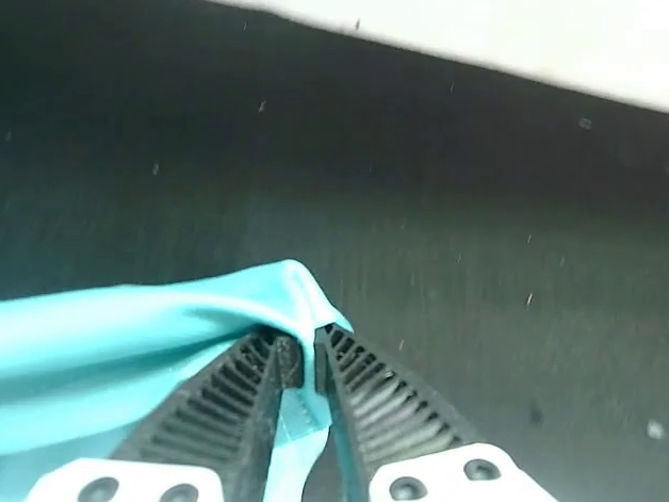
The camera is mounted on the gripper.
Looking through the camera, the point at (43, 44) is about 227mm away.
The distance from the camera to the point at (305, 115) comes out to 248mm.
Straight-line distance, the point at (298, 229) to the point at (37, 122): 124mm.
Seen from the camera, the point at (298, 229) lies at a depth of 229mm.
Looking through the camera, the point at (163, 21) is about 245mm away.
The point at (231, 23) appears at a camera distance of 255mm.
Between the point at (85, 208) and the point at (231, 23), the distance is 122mm.
